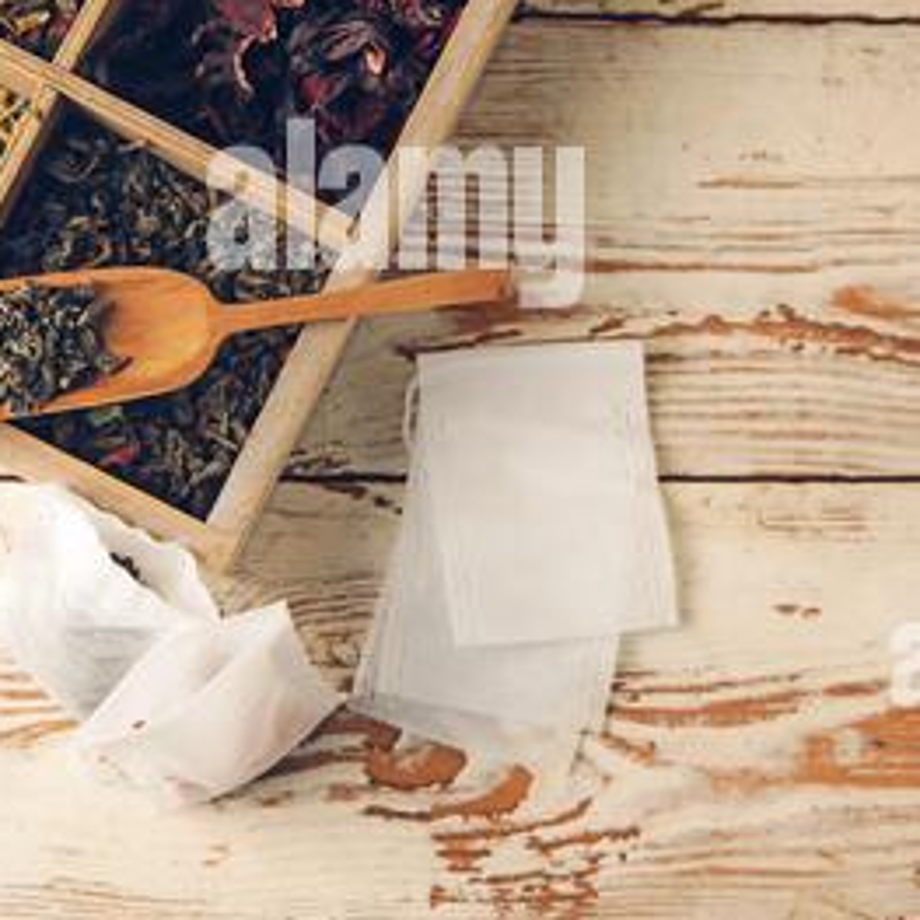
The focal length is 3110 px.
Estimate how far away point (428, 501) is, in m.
0.878
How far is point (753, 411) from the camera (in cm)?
88.8
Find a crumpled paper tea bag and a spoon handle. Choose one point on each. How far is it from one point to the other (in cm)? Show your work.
Crumpled paper tea bag: pixel (152, 652), depth: about 84.5 cm
Spoon handle: pixel (372, 299), depth: about 80.3 cm
Offset in the image plane: about 11.4 cm
Depth offset = 84.5 - 80.3 = 4.2 cm
Distance = sqrt(offset in the image plane^2 + depth offset^2) = sqrt(11.4^2 + 4.2^2) = 12.1 cm
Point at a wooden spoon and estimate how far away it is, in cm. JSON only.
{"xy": [197, 323], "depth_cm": 80.7}
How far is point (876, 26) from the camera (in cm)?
89.1
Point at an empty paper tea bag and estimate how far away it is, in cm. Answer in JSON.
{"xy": [519, 550], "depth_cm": 87.9}
